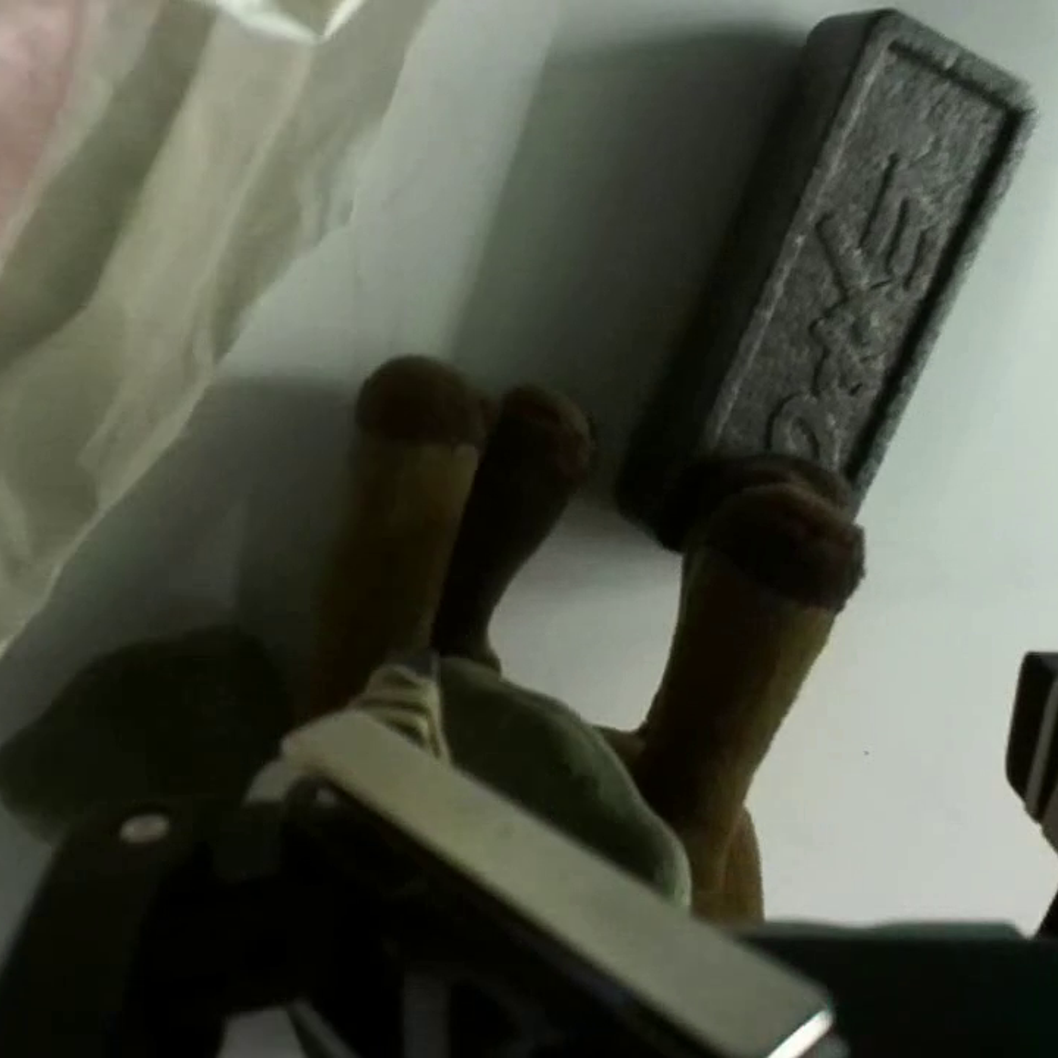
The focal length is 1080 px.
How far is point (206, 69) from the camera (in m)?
0.22
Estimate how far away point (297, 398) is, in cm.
25.0
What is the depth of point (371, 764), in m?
0.11
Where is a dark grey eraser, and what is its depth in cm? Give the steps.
Position in the image: (904, 122)
Opposite edges: (724, 251), (931, 343)
Apparent size = √((931 − 724)² + (343 − 251)²) = 227 px
Actual size ≈ 5.3 cm
Depth = focal length × actual size / apparent size = 1080 × 5.3 / 227 = 25.2 cm
